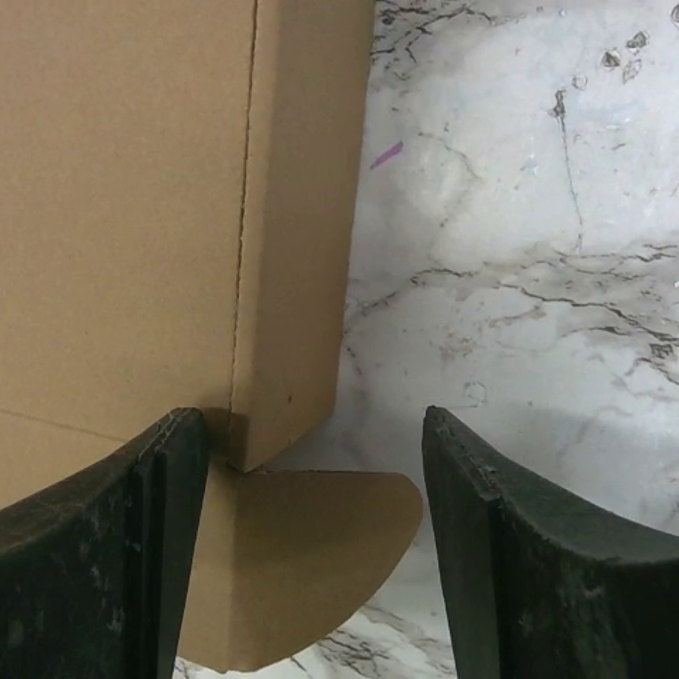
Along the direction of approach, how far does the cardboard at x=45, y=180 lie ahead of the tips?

51 millimetres

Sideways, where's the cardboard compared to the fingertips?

left: 68 millimetres

